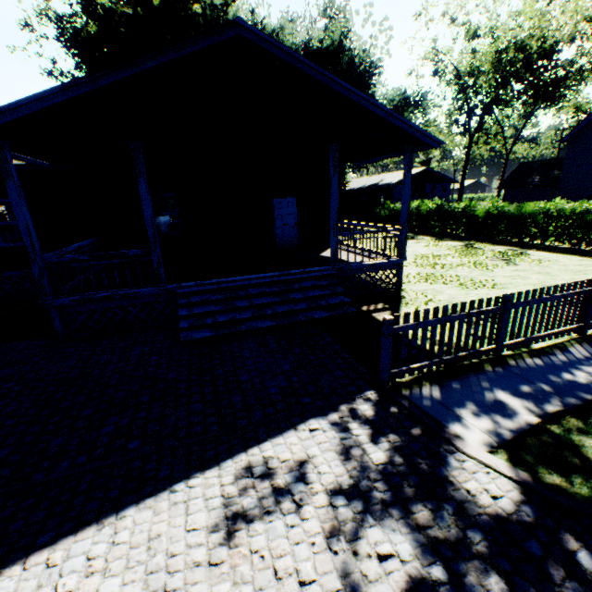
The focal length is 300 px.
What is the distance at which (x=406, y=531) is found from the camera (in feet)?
9.21

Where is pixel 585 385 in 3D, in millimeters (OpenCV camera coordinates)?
(4585, 1416, 4695)

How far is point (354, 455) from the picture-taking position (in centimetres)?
367

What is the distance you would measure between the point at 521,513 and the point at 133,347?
7.22 m

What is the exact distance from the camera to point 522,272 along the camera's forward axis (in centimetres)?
1166

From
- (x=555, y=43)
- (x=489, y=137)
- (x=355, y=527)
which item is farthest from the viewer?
(x=489, y=137)

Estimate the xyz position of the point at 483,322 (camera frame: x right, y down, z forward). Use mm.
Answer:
(3404, 479, 5379)

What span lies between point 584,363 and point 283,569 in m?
6.01

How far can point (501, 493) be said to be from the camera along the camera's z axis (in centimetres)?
312

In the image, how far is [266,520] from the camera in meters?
2.95

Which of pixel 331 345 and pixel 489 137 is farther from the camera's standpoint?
pixel 489 137

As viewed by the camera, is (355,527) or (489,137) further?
(489,137)

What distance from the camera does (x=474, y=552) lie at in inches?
103

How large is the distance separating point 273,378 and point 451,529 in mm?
3285

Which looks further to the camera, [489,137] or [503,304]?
[489,137]

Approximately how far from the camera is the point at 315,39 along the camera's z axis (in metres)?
36.4

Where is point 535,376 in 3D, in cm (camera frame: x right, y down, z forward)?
(402, 135, 498)

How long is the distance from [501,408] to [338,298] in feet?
15.7

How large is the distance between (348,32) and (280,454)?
45.6 m

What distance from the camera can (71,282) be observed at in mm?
8367

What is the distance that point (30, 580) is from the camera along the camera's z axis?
256cm

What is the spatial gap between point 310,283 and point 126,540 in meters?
6.64

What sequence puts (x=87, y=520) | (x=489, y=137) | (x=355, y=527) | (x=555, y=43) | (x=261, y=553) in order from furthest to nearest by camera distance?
(x=489, y=137) → (x=555, y=43) → (x=87, y=520) → (x=355, y=527) → (x=261, y=553)
